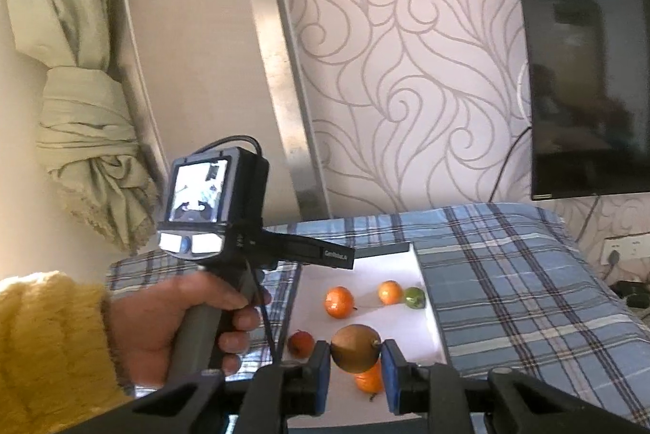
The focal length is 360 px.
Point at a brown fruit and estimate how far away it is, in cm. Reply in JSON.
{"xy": [356, 342], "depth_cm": 13.2}
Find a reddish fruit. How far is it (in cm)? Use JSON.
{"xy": [340, 303], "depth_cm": 43.6}
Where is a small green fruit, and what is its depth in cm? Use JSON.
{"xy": [414, 297], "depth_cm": 43.3}
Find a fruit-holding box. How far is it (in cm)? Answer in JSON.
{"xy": [414, 329], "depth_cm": 41.2}
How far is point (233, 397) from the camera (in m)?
0.08
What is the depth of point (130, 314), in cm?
20.4
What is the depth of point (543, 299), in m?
0.41
